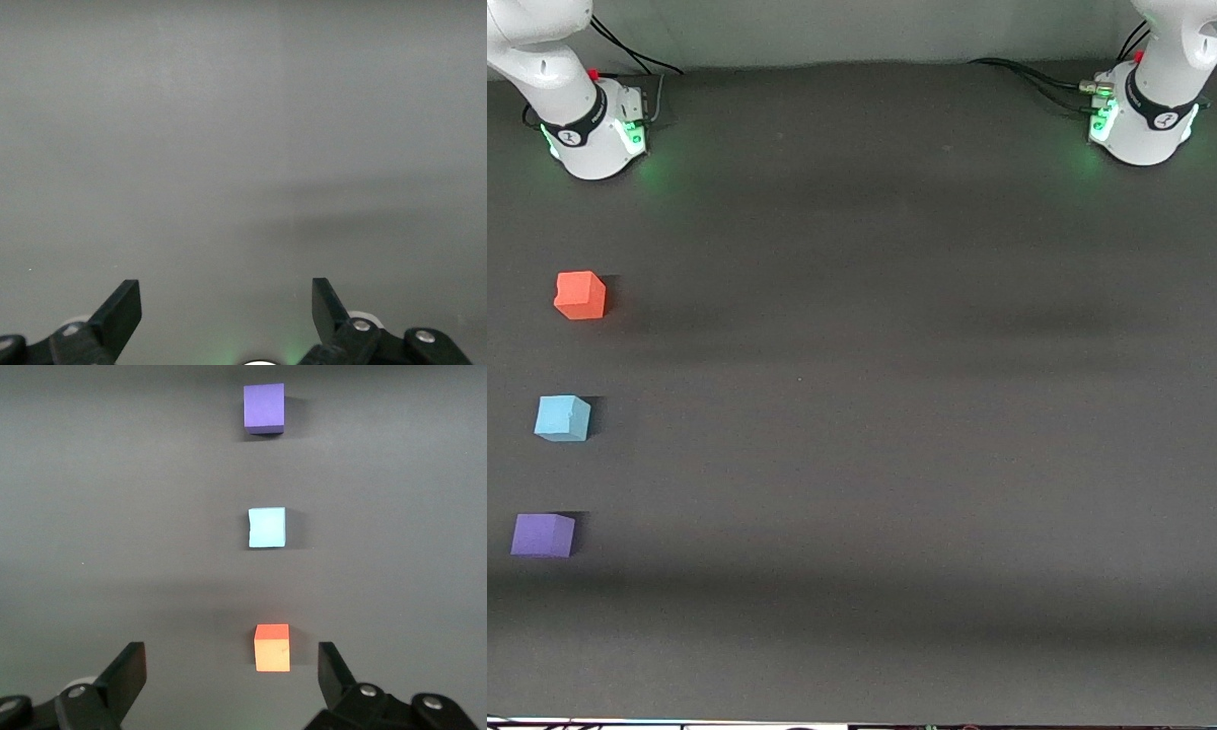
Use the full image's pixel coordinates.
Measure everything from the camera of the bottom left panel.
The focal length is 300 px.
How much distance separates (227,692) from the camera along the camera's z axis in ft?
2.001

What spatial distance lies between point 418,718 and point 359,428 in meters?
0.490

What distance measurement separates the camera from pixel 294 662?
1.897 ft

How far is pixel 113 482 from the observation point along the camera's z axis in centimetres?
56.2

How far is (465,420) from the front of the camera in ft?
1.529

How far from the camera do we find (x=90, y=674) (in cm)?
64.6

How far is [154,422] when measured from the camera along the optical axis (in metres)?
0.532

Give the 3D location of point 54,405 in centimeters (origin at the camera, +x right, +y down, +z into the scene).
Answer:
(-36.1, -27.0, 55.0)

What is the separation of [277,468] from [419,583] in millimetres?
324

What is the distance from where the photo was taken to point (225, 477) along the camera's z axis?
53.3cm

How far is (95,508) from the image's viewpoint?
0.576 m

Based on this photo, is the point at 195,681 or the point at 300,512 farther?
the point at 195,681

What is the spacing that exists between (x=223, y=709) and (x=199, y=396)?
618 millimetres

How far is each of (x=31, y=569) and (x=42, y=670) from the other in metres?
0.235

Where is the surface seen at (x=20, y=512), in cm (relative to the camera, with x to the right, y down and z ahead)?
(-46.4, -7.4, 60.0)

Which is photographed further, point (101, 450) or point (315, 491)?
point (101, 450)

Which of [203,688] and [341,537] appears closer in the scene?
[341,537]
